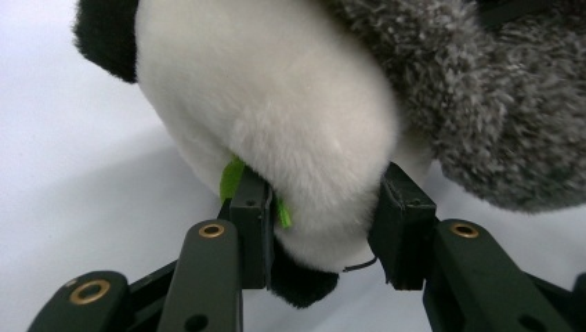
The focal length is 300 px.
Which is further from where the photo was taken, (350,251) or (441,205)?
(441,205)

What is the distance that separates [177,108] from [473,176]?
9.8cm

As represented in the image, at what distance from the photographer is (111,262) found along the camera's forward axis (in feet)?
0.423

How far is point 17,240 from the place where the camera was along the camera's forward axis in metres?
0.122

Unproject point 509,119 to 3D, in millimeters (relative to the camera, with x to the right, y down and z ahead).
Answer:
(64, -14, 89)

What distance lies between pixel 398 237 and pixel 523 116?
55mm

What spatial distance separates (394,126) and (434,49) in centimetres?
2.4

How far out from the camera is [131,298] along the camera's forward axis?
0.060 metres

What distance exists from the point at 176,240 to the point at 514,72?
0.147 m

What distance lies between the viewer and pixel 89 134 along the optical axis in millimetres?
159

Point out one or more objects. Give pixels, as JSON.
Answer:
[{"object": "green tag", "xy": [231, 179]}]

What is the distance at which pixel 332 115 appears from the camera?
0.078 meters

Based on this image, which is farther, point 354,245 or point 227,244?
point 354,245

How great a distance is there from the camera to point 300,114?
0.078 m

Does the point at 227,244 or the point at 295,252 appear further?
the point at 295,252

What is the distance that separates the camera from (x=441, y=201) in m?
0.221

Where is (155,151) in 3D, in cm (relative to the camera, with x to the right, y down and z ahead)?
(-7.7, -0.8, 16.7)

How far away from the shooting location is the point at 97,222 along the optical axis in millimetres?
136
